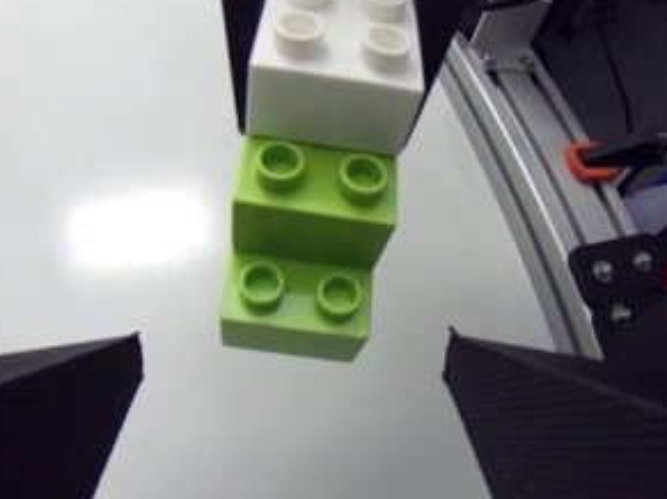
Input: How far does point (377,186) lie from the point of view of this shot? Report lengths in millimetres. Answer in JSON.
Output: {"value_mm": 95}
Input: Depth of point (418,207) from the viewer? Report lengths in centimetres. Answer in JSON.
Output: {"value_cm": 33.9}
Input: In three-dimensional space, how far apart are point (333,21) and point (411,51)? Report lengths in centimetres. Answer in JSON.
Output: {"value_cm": 1.6}
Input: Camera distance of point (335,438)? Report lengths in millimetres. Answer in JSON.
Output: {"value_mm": 259}
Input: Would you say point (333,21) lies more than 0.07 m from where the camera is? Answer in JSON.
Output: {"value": true}
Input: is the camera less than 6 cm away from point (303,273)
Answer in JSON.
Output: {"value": false}
